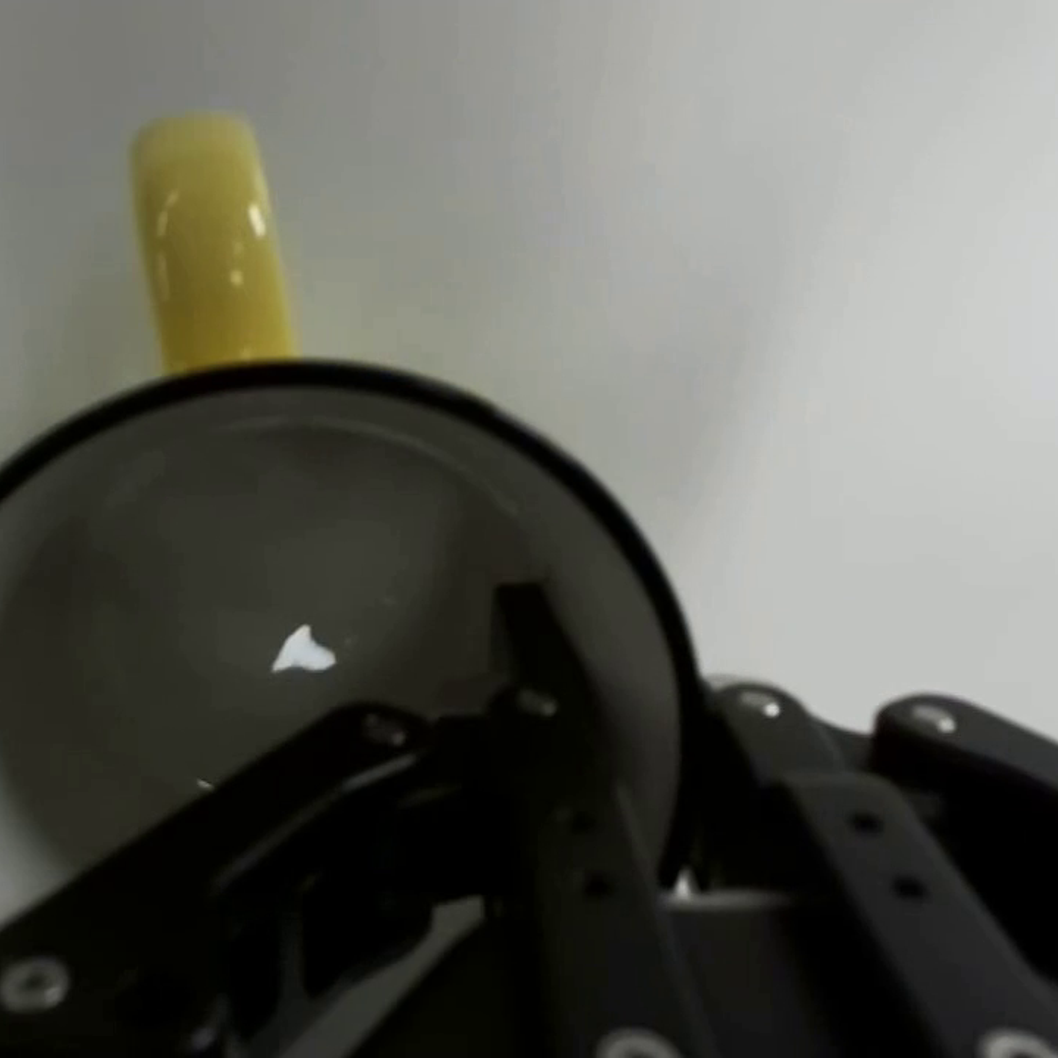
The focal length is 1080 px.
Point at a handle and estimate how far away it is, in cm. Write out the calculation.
Pixel: (200, 188)
Edges: (142, 253), (274, 229)
Span in pixels = sqrt((274 - 142)^2 + (253 - 229)^2) = 134 px
Actual span ≈ 2.2 cm
Depth = focal length * actual span / span in pixels = 1080 * 2.2 / 134 = 17.7 cm
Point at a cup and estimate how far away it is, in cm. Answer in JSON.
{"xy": [227, 560], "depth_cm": 18.4}
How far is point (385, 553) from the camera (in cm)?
18.4
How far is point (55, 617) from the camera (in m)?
0.171
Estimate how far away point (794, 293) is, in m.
0.201
